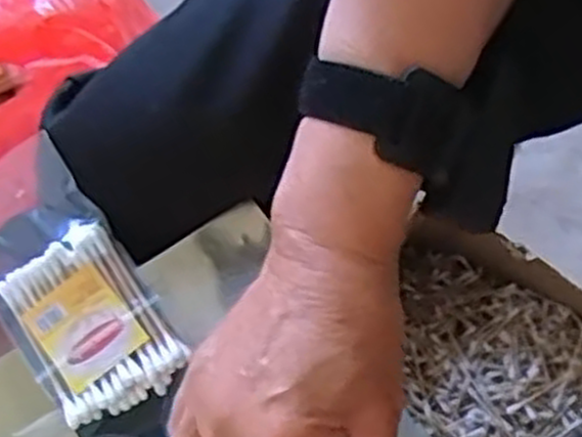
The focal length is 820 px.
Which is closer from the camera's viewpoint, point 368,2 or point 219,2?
point 368,2

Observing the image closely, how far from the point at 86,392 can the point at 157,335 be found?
39 millimetres

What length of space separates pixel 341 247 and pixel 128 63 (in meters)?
0.151

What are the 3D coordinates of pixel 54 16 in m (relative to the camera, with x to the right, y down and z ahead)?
(-0.186, -0.158, 0.662)

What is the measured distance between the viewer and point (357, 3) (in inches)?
11.86

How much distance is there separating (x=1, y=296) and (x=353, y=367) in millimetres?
177

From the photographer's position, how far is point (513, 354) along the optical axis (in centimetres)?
71.3

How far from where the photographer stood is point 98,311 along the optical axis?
0.367m

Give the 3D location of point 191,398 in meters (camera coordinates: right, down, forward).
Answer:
(-0.039, 0.070, 0.319)

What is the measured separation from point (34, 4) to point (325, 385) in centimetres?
49.9

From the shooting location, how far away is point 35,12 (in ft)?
2.182

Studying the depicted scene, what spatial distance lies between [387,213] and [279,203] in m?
0.044

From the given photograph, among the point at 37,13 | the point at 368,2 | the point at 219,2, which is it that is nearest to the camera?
the point at 368,2

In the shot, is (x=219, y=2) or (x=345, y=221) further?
(x=219, y=2)

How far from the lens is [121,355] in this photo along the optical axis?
363 millimetres

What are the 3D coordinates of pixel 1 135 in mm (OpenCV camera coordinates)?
(-221, -63, 640)

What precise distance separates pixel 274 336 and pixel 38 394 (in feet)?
0.426

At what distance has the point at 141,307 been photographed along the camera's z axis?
0.371m

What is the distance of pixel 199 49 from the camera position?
0.369 m

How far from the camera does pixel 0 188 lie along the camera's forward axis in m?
0.381

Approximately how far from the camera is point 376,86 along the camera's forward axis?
29.8cm

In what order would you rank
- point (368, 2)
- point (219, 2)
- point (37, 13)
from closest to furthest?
point (368, 2)
point (219, 2)
point (37, 13)
